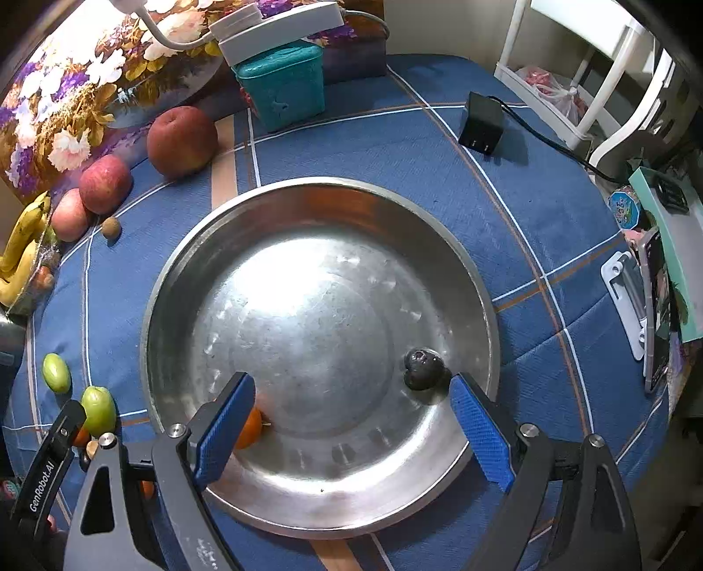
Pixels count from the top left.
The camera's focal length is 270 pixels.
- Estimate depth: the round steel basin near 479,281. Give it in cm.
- about 14.8 cm
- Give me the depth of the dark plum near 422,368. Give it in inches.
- about 5.8 in
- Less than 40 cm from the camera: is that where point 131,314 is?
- yep
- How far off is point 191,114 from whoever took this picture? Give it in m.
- about 0.176 m
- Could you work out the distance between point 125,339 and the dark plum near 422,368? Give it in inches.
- about 9.6 in
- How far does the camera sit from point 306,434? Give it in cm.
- about 15.8 cm
